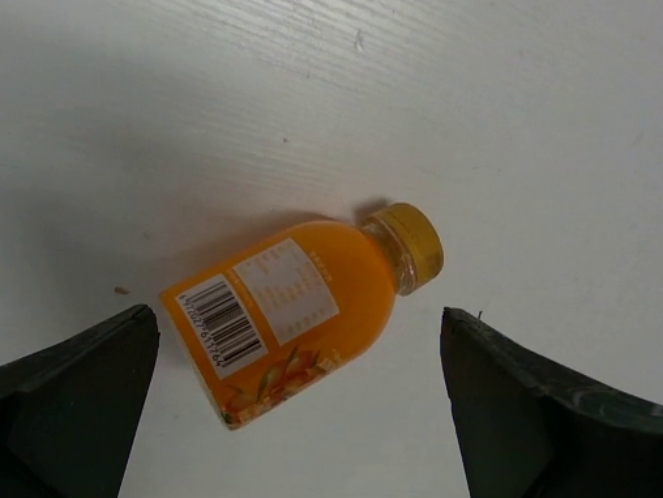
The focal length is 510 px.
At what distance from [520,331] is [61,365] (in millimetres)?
275

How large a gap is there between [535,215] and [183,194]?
0.607 ft

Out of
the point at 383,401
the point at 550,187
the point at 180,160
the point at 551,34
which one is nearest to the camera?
the point at 180,160

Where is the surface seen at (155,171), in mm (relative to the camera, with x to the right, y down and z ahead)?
(-75, -33, 216)

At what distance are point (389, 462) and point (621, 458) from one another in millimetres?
290

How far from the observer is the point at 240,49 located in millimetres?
206

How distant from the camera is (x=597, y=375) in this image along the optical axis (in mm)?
350

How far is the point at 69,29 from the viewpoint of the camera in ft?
0.613

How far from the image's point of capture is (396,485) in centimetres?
33.9

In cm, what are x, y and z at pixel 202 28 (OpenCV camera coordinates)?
(-5.0, -8.6, 19.9)

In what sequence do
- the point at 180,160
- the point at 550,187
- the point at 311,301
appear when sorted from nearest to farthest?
1. the point at 311,301
2. the point at 180,160
3. the point at 550,187

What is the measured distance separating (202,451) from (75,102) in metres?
0.193

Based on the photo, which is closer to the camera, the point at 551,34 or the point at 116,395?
the point at 116,395

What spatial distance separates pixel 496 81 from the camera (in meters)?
0.244

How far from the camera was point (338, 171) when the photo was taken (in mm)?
239

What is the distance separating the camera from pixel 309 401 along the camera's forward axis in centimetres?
28.9

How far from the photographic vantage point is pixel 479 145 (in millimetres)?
254

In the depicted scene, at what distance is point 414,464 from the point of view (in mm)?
336

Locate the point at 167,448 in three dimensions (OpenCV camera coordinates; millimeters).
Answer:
(-90, 110, 275)

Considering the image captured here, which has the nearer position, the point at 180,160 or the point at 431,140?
the point at 180,160

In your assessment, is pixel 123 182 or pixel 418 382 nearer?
pixel 123 182

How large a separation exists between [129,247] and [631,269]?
0.290m

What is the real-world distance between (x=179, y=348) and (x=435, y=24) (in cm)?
19.2
